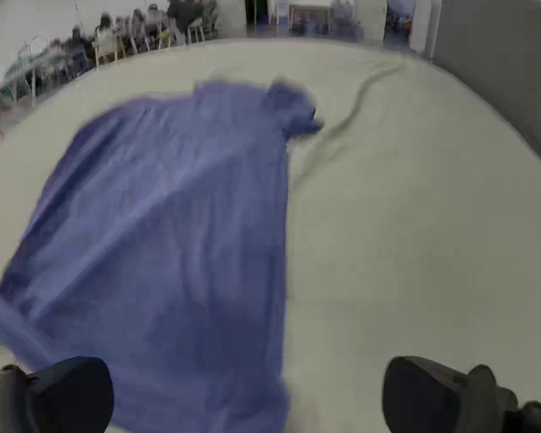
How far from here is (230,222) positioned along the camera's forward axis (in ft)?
0.733

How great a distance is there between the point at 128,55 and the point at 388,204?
631.4 cm

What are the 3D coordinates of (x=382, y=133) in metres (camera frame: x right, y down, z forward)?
(0.179, -0.136, 0.358)

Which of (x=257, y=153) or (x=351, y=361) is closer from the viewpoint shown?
(x=351, y=361)

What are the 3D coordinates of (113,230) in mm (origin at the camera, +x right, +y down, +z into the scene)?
(-163, 11, 220)

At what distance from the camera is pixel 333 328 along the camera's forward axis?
16.8 centimetres

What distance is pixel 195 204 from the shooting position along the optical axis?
23.7 cm

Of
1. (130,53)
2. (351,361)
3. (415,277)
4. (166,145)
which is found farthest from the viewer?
(130,53)

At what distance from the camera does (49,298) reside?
0.163 meters

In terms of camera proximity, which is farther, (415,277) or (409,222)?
(409,222)

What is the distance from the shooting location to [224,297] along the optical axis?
0.584 feet

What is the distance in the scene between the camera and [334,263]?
20.4cm

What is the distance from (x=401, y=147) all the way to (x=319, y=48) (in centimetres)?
75.0

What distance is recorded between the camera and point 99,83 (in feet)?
2.430

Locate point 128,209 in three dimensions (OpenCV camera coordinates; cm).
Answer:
(-15.6, -1.1, 24.2)

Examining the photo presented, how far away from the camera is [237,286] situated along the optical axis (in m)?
0.185

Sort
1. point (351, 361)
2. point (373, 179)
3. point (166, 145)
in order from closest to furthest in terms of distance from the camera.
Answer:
point (351, 361) < point (373, 179) < point (166, 145)

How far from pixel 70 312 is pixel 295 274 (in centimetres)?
21.2

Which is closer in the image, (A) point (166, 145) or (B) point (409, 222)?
(B) point (409, 222)

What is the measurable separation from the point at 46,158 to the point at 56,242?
30.2cm

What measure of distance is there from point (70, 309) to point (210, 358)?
5.67 inches

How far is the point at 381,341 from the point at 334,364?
0.136 feet

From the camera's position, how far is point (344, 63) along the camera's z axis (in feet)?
2.181
